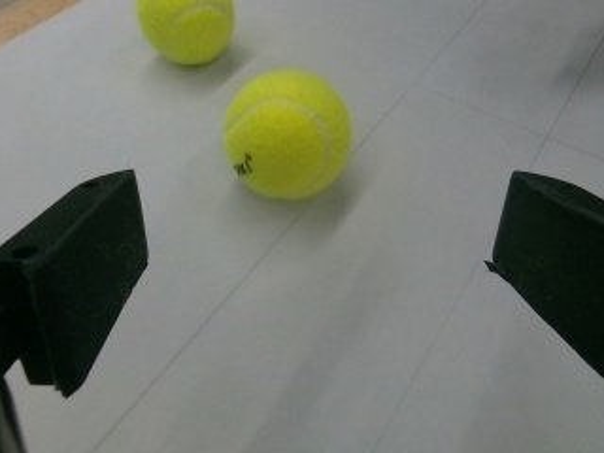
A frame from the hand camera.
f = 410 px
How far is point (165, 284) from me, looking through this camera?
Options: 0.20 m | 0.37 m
0.20 m
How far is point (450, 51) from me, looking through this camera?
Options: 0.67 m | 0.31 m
0.31 m
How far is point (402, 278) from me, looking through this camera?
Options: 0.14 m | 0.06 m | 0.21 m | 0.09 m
0.21 m
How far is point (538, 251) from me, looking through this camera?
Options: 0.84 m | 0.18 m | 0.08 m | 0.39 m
0.08 m
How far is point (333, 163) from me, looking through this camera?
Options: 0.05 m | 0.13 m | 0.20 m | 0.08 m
0.20 m
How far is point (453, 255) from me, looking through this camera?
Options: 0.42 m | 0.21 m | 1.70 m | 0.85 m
0.21 m
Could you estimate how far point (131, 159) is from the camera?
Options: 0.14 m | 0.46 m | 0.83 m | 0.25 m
0.25 m
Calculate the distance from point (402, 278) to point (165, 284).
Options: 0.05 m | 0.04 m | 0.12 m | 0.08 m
0.12 m
